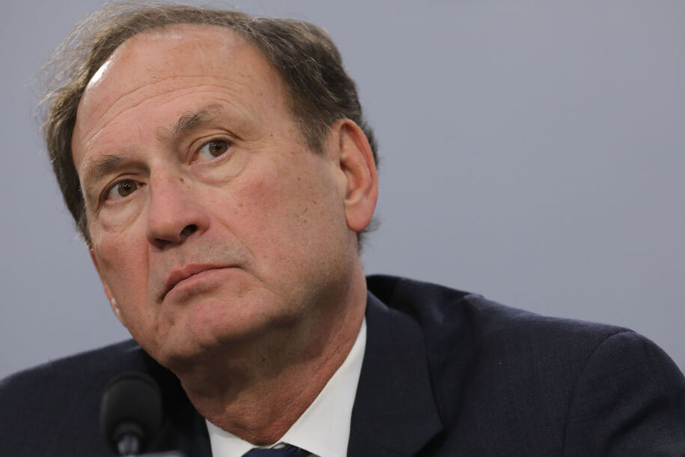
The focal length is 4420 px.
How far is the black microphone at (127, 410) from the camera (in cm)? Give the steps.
Edges: (128, 373), (128, 456)
True size parallel to the image plane ≈ 4.8 cm
Apparent size = 456 - 373 = 83 px
Distance = focal length * true size / apparent size = 4420 * 4.8 / 83 = 255.6 cm
